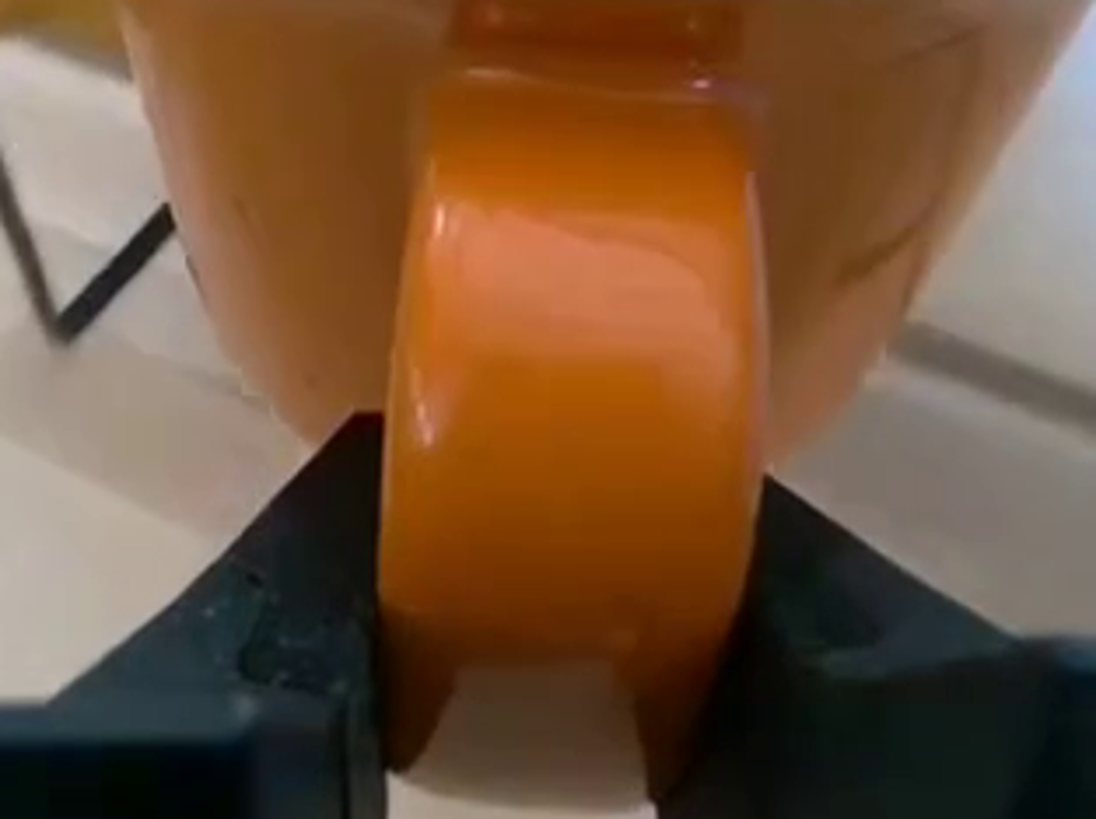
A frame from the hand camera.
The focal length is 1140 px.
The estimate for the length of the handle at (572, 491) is five centimetres.
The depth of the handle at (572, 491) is seven centimetres.
